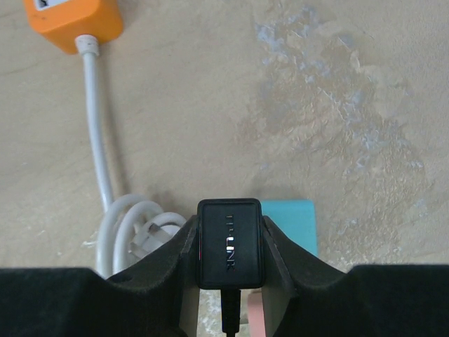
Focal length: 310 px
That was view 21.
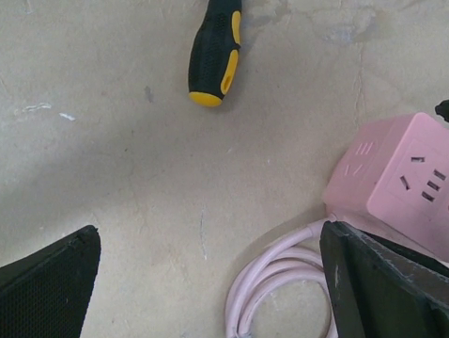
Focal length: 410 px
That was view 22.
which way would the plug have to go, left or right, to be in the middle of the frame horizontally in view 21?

right

